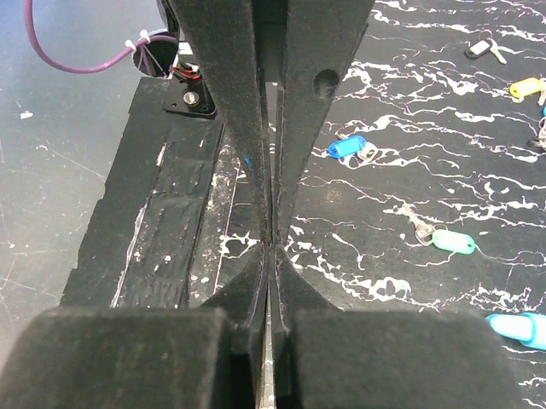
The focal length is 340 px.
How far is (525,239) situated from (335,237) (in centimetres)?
21.9

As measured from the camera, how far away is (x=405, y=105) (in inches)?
17.82

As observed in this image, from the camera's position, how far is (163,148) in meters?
0.411

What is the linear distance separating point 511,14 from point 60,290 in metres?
0.750

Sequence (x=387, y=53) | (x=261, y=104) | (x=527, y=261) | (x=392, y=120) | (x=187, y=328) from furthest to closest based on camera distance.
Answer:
1. (x=387, y=53)
2. (x=392, y=120)
3. (x=527, y=261)
4. (x=261, y=104)
5. (x=187, y=328)

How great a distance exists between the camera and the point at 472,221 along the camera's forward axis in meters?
0.386

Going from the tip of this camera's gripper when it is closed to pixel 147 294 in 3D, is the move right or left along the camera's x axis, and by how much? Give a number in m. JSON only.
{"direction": "left", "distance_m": 0.128}

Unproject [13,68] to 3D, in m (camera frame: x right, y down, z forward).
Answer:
(-0.359, -0.193, 0.457)

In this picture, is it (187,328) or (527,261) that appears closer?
(187,328)

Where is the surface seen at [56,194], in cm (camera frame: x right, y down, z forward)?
(-24.9, -1.5, 38.1)

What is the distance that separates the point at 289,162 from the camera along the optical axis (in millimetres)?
121

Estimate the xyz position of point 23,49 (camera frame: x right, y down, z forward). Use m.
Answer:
(-0.357, -0.226, 0.472)

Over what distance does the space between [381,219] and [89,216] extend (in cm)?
33.0

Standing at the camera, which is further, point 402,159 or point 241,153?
point 402,159

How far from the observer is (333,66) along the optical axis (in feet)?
0.315

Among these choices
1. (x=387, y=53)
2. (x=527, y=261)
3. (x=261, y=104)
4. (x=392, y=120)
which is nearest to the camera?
(x=261, y=104)

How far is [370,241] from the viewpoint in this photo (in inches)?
14.60

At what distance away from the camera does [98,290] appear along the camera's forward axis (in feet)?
1.111

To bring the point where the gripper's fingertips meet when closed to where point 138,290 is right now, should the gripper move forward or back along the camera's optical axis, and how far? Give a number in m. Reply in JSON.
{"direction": "forward", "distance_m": 0.194}

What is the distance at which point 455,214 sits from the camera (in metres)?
0.388

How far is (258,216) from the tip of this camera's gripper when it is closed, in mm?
19

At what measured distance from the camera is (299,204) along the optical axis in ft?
1.269

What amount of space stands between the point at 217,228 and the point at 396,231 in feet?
0.662

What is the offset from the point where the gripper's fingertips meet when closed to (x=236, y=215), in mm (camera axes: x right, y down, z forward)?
(-40, -12, 230)

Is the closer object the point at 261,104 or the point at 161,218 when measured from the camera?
the point at 261,104

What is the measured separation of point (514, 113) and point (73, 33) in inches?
25.21

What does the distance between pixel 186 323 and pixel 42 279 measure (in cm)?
39.0
